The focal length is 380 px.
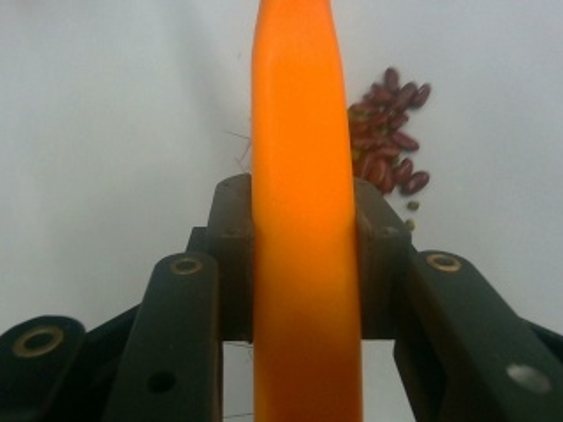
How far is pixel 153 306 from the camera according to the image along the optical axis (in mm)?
62

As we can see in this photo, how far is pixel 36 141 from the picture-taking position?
7.76 inches

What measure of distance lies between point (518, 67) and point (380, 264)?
0.18 m

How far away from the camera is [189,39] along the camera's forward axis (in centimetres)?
21.1

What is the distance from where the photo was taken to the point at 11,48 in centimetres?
21.4

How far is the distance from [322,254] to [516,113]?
0.551 ft

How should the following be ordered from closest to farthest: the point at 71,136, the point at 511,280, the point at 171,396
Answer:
the point at 171,396 < the point at 511,280 < the point at 71,136

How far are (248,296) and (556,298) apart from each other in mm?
157

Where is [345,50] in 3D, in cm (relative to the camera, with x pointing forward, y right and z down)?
(20.5, 3.4, -8.6)

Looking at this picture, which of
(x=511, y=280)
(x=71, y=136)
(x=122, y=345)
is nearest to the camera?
(x=122, y=345)

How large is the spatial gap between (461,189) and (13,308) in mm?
220

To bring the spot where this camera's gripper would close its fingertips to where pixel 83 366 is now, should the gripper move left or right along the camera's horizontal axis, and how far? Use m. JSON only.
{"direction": "left", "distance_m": 0.034}

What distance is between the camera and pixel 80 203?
7.37 inches

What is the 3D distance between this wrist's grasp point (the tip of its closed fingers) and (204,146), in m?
0.10

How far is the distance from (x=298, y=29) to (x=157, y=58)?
0.513 feet

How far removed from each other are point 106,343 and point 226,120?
0.15m

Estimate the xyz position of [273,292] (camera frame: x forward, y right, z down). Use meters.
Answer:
(0.076, -0.002, 0.016)

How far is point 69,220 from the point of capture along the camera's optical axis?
0.606 feet

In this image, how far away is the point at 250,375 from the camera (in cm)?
16.5

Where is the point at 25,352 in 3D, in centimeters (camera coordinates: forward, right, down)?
(5.5, -3.8, 2.1)

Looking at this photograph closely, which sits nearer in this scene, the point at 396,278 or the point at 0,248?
the point at 396,278

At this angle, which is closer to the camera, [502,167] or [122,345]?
[122,345]

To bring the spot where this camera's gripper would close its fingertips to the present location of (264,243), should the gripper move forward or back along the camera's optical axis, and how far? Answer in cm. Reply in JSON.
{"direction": "back", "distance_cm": 3.4}

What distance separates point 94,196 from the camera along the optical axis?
0.19 metres

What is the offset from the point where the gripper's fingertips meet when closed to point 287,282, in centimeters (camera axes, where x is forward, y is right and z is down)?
(-3.6, -0.2, 0.6)

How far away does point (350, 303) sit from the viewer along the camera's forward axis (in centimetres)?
7.7

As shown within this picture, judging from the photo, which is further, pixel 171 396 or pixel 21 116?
pixel 21 116
